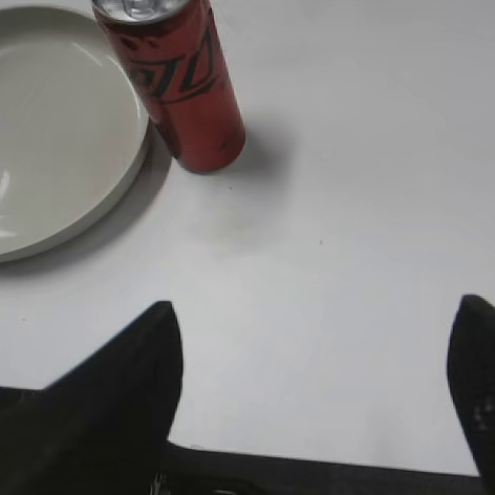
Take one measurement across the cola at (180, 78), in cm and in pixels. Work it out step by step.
Real size ~ 5.4 cm
Edge pixels: (136, 90), (226, 66)
Size in pixels = sqrt((226 - 136)**2 + (90 - 66)**2) = 93 px
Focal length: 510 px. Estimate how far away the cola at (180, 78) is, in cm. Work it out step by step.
Depth = focal length * real size / size in pixels = 510 * 5.4 / 93 = 29.6 cm
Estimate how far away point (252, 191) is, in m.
0.364
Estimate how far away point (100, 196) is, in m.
0.334
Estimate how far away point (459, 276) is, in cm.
33.4
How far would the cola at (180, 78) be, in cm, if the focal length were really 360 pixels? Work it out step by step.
Depth = focal length * real size / size in pixels = 360 * 5.4 / 93 = 20.9 cm
